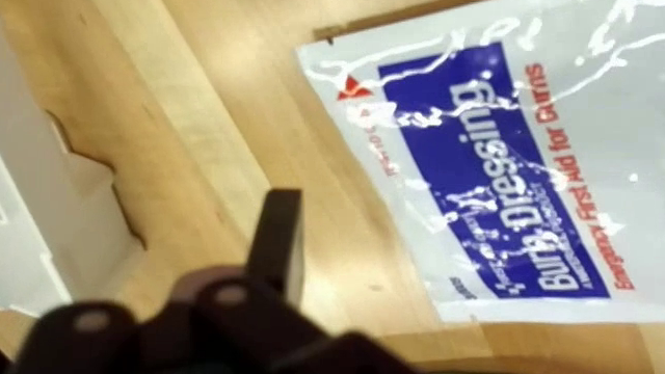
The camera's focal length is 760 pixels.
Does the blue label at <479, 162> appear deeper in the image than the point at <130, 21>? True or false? false
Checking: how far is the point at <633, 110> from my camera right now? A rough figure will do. 174 millimetres
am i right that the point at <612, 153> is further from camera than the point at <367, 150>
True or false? false
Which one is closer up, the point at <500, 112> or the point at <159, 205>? the point at <500, 112>
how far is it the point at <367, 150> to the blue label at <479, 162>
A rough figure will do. 33 millimetres
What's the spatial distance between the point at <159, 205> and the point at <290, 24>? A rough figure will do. 115 millimetres
